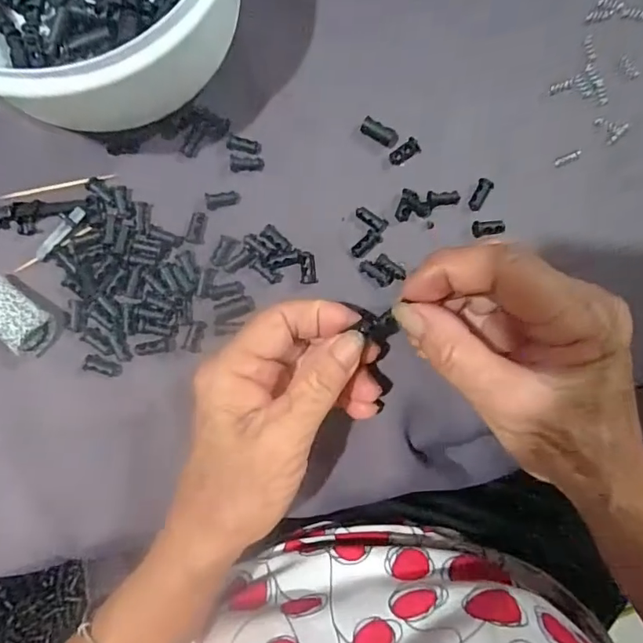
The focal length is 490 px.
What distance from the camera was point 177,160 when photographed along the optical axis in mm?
267

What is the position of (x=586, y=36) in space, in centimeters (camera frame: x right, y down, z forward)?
(14.7, -15.8, 27.2)

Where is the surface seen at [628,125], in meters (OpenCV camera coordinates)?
(0.169, -0.108, 0.271)

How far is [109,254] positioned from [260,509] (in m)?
0.153

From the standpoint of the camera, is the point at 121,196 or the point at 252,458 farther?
the point at 121,196

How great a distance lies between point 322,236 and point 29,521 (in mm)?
217

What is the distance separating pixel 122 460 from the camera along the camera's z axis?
0.261 m

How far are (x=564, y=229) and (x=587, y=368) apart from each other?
12.2 cm

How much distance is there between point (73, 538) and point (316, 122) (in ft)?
0.847

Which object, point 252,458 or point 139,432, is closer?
point 252,458

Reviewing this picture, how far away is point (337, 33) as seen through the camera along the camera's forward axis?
27.0 cm

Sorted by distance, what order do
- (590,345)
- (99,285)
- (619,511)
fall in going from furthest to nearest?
(99,285) → (619,511) → (590,345)

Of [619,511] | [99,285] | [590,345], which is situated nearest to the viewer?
[590,345]

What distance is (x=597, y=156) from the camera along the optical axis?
272 millimetres

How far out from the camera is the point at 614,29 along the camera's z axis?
0.892 ft

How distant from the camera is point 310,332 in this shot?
0.229 m

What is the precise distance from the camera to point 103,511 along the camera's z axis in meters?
0.260

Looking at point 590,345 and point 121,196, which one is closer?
point 590,345

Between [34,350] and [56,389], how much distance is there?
0.023 metres

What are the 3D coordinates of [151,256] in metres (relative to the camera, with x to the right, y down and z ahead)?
(-0.090, -0.035, 0.260)

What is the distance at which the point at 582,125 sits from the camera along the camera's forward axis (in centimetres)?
27.2

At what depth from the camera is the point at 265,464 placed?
200 millimetres

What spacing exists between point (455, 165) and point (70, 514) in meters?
0.278
